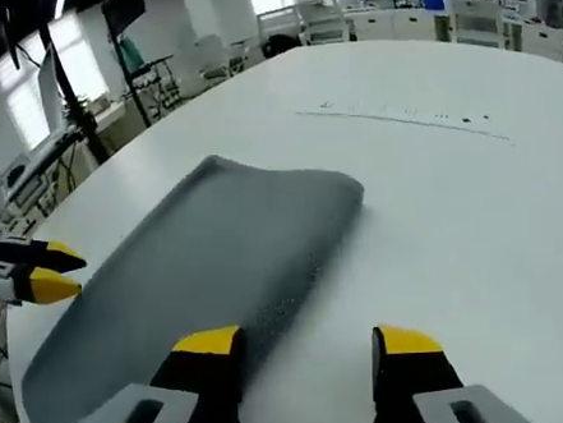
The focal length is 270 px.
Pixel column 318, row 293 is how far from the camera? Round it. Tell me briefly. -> The distance between the lens and pixel column 318, row 293 is 16 cm.
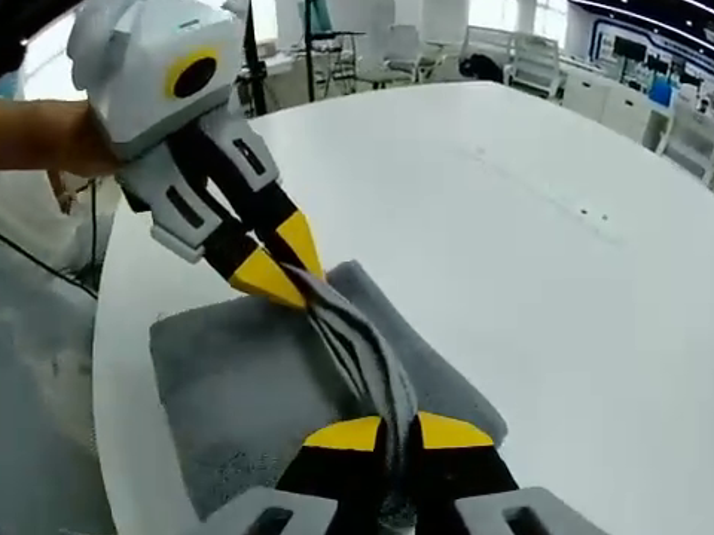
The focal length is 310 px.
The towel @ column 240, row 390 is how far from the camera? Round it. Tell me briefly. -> The distance between the lens and the towel @ column 240, row 390 is 18 cm.
